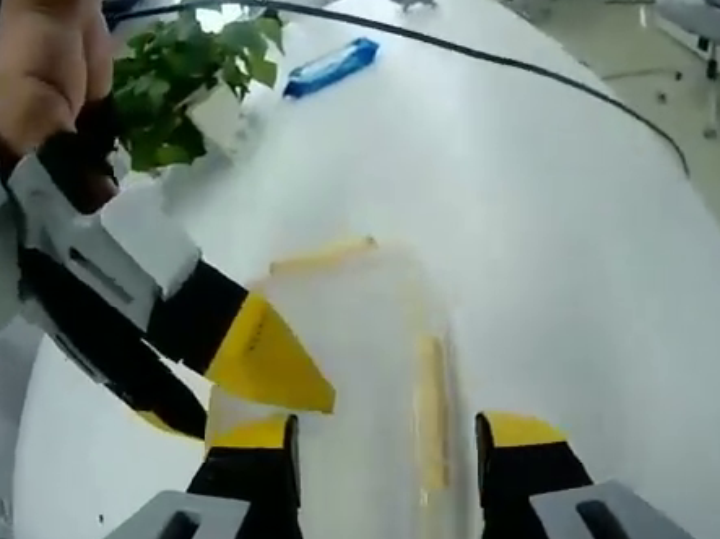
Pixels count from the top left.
**Say the depth of pixel column 613, row 168. Reply in plain English.**
It's 20.9 cm away.

**What is the distance between the camera and pixel column 171, row 375? Reply in plain English.**
14.1 cm from the camera.

**Which lies at the greater depth: pixel column 345, row 90 or pixel column 642, row 80? Reply in plain English.**
Looks like pixel column 642, row 80.

